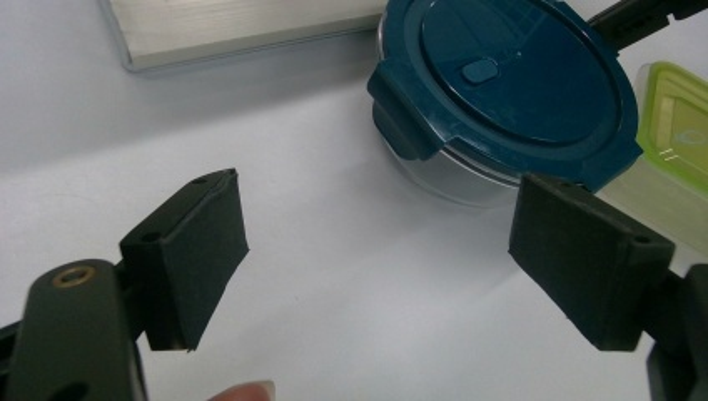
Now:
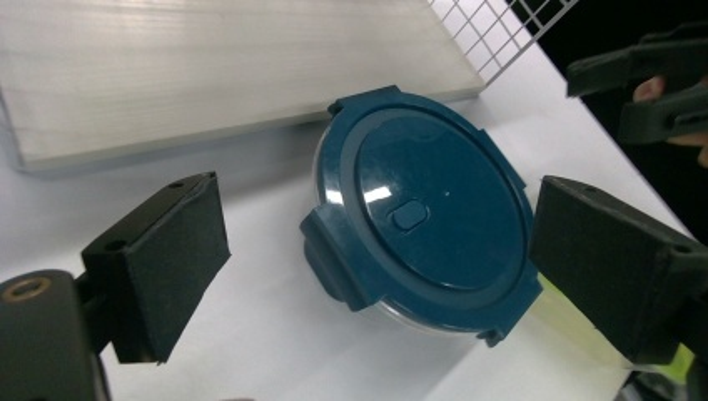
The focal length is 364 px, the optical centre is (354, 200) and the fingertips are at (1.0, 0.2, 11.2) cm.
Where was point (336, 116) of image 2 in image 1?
out of view
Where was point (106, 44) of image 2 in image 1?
out of view
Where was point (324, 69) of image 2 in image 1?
out of view
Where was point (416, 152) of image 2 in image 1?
[483, 17]
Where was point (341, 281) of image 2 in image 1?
[411, 134]
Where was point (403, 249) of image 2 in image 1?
[474, 100]
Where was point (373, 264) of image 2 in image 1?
[441, 110]
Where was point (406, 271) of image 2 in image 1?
[478, 120]
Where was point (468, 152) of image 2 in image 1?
[540, 18]
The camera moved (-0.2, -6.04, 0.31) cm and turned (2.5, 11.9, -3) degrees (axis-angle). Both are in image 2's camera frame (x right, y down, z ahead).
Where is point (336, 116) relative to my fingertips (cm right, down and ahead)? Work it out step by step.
Same point in image 1: out of view, so can't triangulate
Estimated depth ≈ 19.7 cm
Right of the camera = (x − centre x) × depth / focal length = (336 − 354) × 19.7 / 364 = -1.0 cm
Down from the camera = (y − centre y) × depth / focal length = (116 − 200) × 19.7 / 364 = -4.5 cm
From the fingertips = (right, down, depth) − fingertips = (-1.0, -4.5, 19.7) − (1.0, 0.2, 11.2) = (-2.0, -4.7, 8.5) cm
Between the fingers? no
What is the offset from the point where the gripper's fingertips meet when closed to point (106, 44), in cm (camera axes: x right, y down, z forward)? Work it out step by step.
Same point in image 1: out of view, so can't triangulate
Estimated depth ≈ 21.5 cm
Right of the camera ≈ -14.8 cm
Down from the camera ≈ -9.4 cm
From the fingertips = (right, down, depth) − fingertips = (-14.8, -9.4, 21.5) − (1.0, 0.2, 11.2) = (-15.8, -9.6, 10.3) cm
Between the fingers? no
